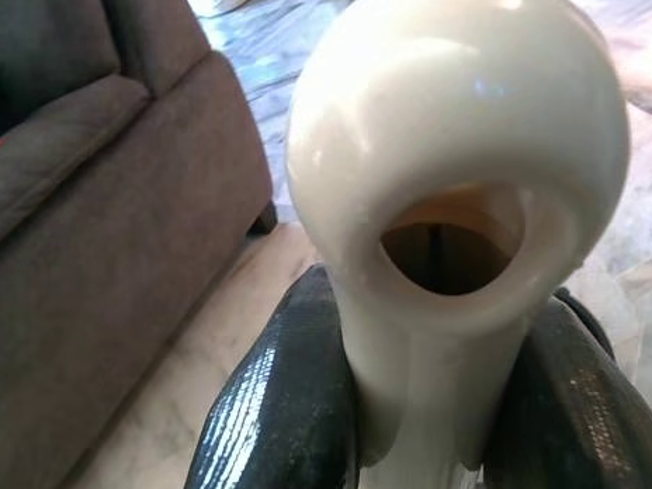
Estimate depth: the spot at (30,262). Answer in a sentence.
Answer:
The camera is 89.4 centimeters from the spot at (30,262).
Estimate depth: the spot at (158,434). Answer in a sentence.
Answer:
The camera is 110.2 centimeters from the spot at (158,434).
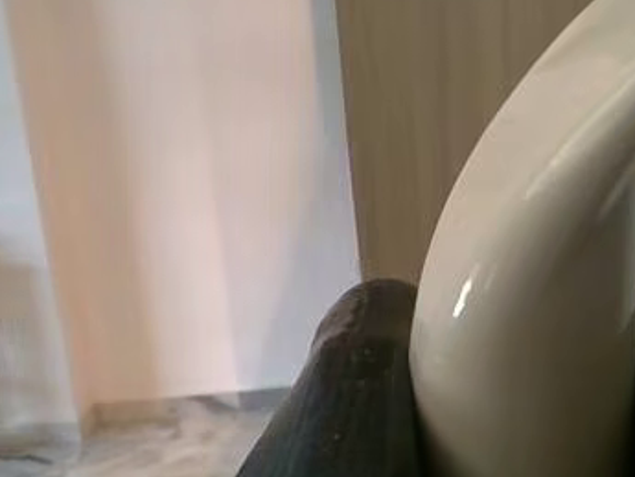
Estimate depth: the spot at (518,459). Answer in a sentence.
Answer:
The camera is 6.3 centimeters from the spot at (518,459).
Estimate depth: the spot at (427,304). Answer in a sentence.
Answer:
The camera is 6.5 centimeters from the spot at (427,304).
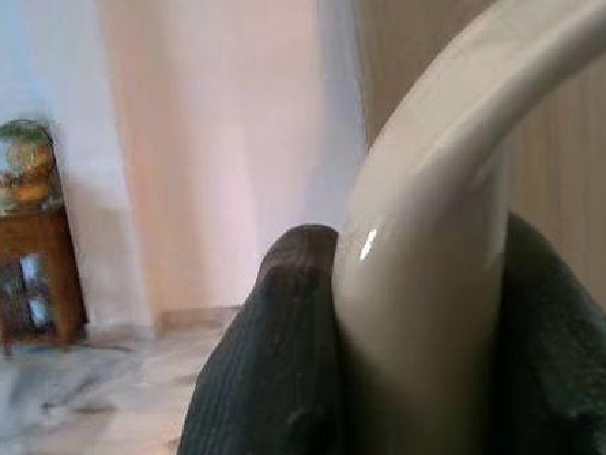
Estimate depth: the spot at (522,309). Answer in a sentence.
Answer:
The camera is 6.2 centimeters from the spot at (522,309).
Estimate depth: the spot at (456,387). Answer in a sentence.
Answer:
The camera is 6.5 centimeters from the spot at (456,387).
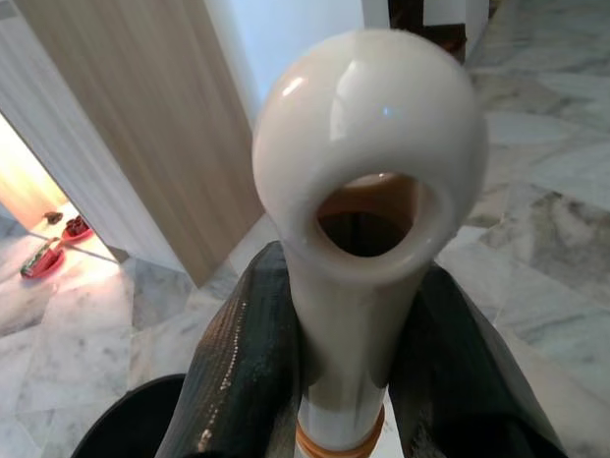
Estimate depth: the spot at (537,217). Answer in a sentence.
Answer:
The camera is 111.5 centimeters from the spot at (537,217).
Estimate depth: the spot at (401,34). Answer in a sentence.
Answer:
The camera is 6.8 centimeters from the spot at (401,34).
